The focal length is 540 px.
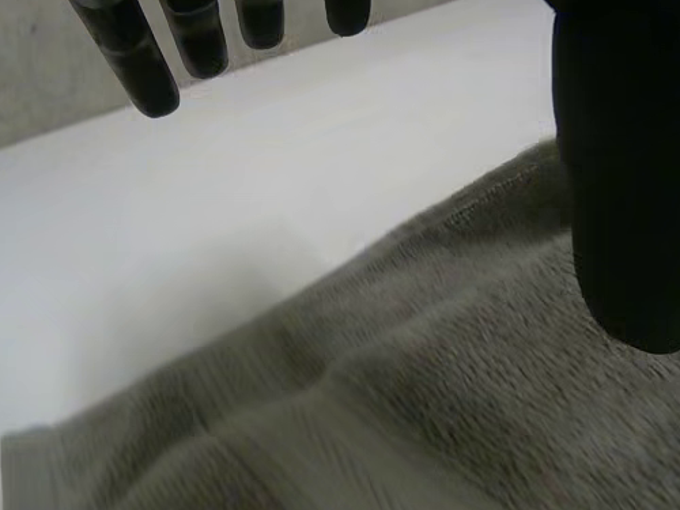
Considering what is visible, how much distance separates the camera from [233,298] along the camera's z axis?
0.850ft

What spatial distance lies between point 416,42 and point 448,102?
217mm

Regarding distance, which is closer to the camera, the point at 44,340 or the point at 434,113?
the point at 44,340

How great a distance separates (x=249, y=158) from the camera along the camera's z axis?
39.9 cm

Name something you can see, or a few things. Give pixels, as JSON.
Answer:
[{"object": "towel", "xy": [475, 420]}]

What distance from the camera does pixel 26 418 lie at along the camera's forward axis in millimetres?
220

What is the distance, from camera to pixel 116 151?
1.555ft

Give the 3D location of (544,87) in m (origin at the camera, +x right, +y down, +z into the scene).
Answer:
(0.161, -0.131, 0.406)

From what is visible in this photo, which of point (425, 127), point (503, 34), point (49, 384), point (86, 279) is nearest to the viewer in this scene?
point (49, 384)

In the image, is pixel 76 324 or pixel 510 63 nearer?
pixel 76 324

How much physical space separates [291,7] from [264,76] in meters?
0.12

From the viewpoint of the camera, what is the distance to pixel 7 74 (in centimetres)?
53.9

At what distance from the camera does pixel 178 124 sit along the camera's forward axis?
507 mm

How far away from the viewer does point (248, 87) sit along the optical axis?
56.8cm

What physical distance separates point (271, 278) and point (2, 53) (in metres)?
0.45

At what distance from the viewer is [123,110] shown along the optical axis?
23.49 inches

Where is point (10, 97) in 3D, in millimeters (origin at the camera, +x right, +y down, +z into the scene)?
(-335, -161, 549)

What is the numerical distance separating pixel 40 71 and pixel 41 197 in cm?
21.2
